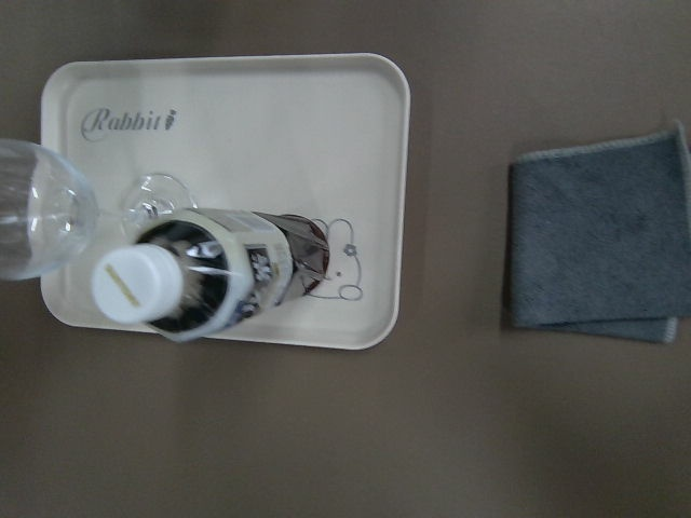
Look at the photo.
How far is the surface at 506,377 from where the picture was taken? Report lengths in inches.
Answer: I'd say 14.6 inches.
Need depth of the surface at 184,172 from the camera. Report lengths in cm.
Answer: Looks like 40.9 centimeters.
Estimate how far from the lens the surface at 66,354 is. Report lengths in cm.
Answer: The depth is 44.3 centimeters.
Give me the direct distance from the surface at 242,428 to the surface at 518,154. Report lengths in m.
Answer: About 0.307 meters.
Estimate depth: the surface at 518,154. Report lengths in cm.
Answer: About 36.1 centimeters from the camera.
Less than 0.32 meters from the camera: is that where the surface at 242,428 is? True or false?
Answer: False
